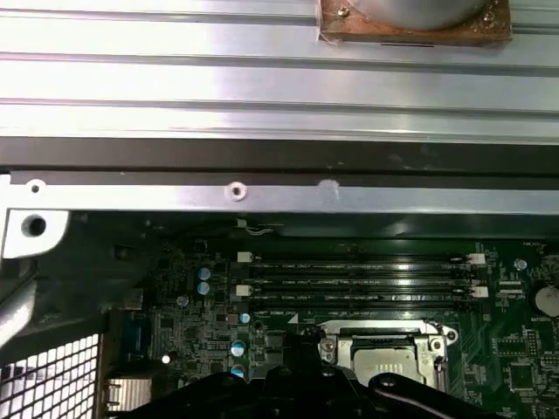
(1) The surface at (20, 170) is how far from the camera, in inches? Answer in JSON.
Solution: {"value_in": 3.4}
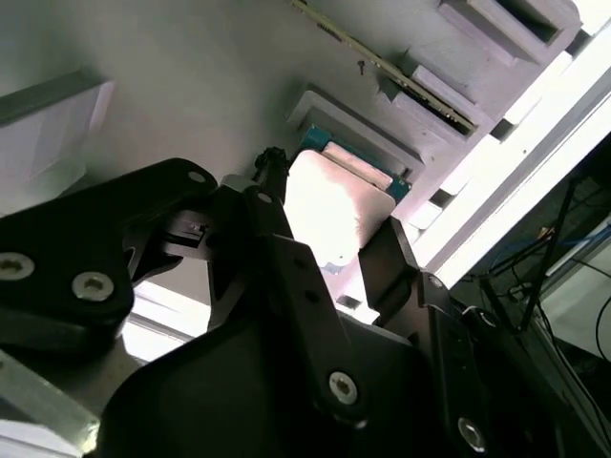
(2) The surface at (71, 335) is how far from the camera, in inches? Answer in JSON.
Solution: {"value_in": 2.4}
